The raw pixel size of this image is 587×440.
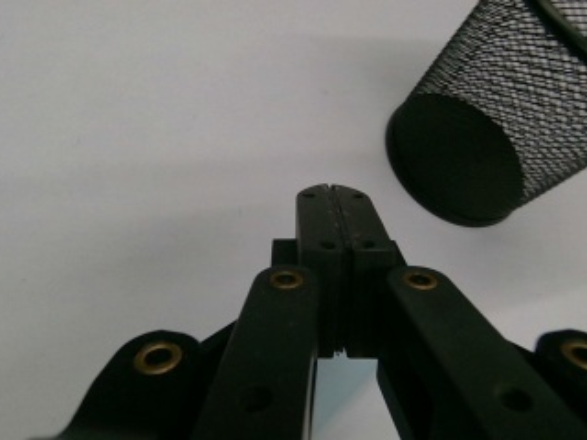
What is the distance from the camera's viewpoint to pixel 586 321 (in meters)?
0.194

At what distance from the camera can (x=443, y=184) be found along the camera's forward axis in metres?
0.185

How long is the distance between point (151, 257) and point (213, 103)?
8.1 centimetres

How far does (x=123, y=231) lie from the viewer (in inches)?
6.02

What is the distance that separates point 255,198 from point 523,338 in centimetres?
13.9

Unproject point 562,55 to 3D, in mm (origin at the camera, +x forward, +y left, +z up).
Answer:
(119, -82, 50)

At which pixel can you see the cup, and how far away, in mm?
(501, 120), 146 mm

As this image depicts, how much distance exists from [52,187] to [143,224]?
0.037 meters

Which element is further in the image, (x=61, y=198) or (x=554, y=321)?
(x=554, y=321)

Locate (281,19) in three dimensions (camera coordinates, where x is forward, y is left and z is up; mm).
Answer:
(230, 7, 116)

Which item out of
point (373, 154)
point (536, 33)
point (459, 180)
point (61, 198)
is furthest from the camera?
point (373, 154)

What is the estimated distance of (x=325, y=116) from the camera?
207 millimetres

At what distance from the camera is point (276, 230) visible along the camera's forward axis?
17.1 cm

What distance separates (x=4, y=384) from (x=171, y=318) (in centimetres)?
5.2

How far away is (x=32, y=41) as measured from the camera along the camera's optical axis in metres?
0.178

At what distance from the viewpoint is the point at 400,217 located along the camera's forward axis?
191 millimetres

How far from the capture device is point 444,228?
19.6 cm

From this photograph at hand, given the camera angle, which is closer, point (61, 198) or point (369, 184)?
point (61, 198)
